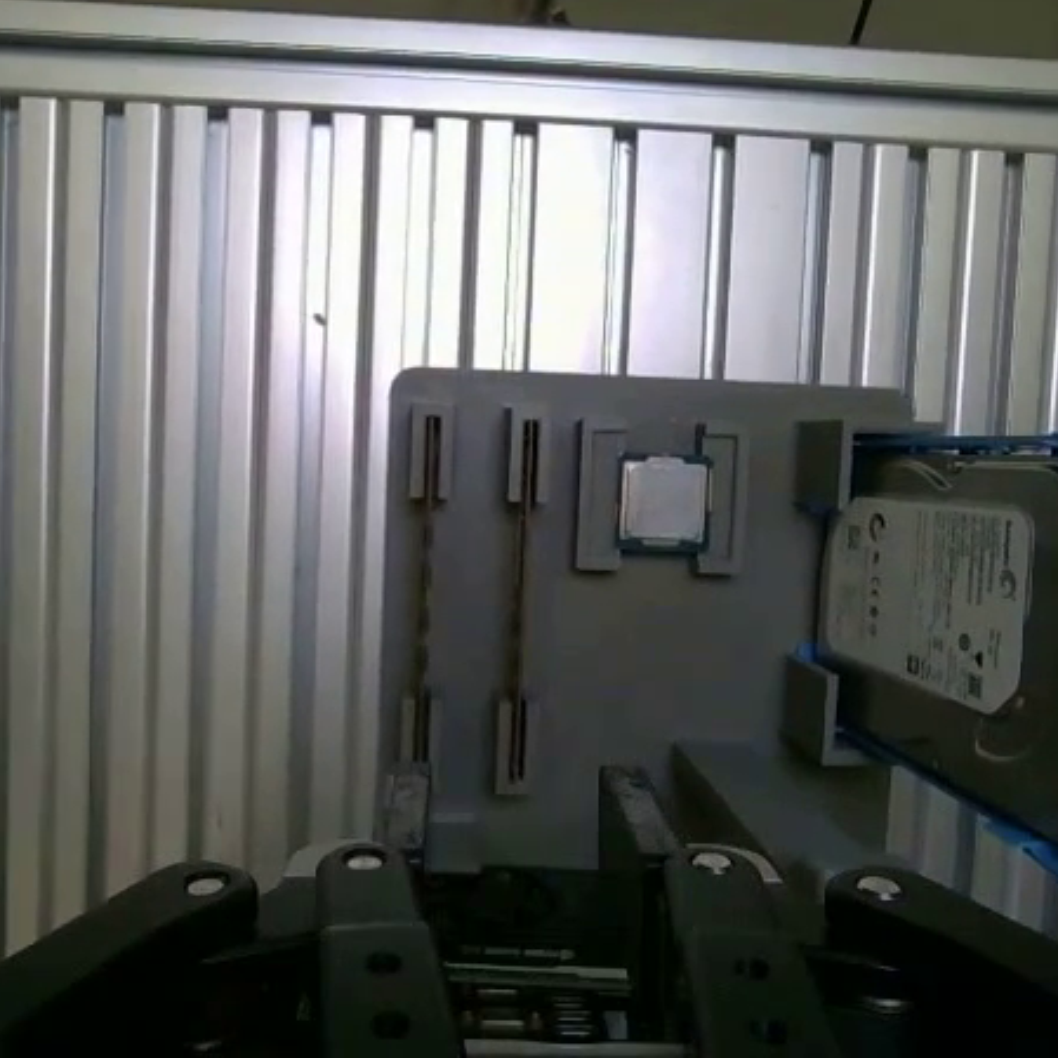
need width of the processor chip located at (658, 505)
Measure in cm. 3.2 cm
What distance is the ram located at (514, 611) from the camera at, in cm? 36.3 cm
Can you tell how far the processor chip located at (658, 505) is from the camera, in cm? 35.2 cm
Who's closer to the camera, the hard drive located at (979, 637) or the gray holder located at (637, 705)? the hard drive
